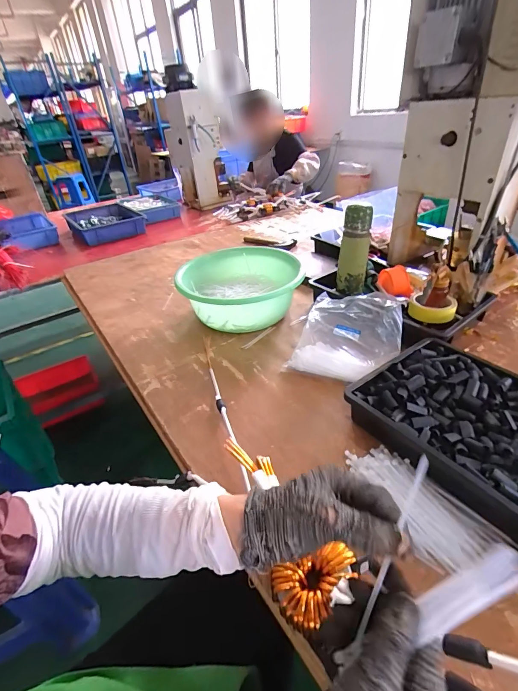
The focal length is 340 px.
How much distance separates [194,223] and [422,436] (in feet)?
4.848

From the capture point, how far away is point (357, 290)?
0.834 m

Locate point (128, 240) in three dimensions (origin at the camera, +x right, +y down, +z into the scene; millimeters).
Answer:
(-571, -459, 1492)

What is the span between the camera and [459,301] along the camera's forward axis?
771mm

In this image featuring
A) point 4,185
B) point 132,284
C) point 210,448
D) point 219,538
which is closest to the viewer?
point 219,538

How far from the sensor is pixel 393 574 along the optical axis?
0.254 meters

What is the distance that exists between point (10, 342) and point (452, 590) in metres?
2.608

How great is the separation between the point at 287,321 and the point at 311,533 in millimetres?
630

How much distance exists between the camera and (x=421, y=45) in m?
0.715

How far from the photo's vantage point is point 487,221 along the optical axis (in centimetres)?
76.8

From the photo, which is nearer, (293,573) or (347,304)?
(293,573)

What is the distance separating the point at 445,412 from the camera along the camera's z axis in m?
0.519

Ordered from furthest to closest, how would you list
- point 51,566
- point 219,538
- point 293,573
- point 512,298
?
point 512,298 → point 293,573 → point 51,566 → point 219,538

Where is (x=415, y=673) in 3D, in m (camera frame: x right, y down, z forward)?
(0.099, 0.207, 0.217)

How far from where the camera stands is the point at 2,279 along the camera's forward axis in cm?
117.6

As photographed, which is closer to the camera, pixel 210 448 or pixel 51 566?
pixel 51 566

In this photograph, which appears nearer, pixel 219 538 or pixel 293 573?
pixel 219 538

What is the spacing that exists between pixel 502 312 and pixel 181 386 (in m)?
0.769

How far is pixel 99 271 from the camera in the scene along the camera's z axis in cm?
119.5

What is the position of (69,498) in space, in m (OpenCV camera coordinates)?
(-0.186, 0.150, 0.336)

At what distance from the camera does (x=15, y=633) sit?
0.809 meters

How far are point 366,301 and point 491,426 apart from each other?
1.163 feet

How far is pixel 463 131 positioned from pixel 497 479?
71.4 cm
